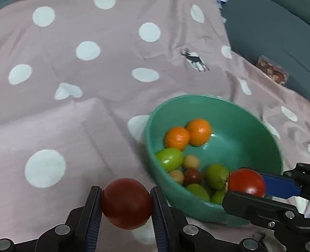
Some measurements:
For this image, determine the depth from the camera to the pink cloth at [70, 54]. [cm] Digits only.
50.3
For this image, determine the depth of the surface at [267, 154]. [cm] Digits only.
28.8
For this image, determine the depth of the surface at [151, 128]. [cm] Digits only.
27.5
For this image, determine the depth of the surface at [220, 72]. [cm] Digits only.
61.8
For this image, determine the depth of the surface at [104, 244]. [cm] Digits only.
20.8
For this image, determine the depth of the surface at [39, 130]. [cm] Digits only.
30.5
